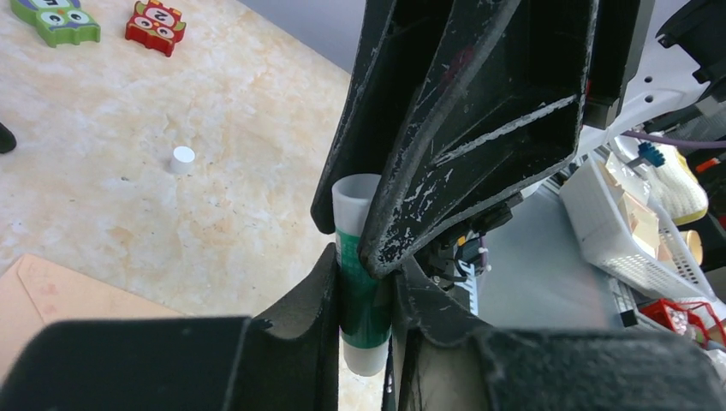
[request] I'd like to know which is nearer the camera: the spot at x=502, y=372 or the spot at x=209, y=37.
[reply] the spot at x=502, y=372
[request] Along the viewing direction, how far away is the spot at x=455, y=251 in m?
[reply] 0.528 m
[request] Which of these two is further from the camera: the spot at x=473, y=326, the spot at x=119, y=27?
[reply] the spot at x=119, y=27
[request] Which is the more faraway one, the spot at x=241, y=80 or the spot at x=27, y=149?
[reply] the spot at x=241, y=80
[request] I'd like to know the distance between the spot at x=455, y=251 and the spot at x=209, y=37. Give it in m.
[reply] 0.448 m
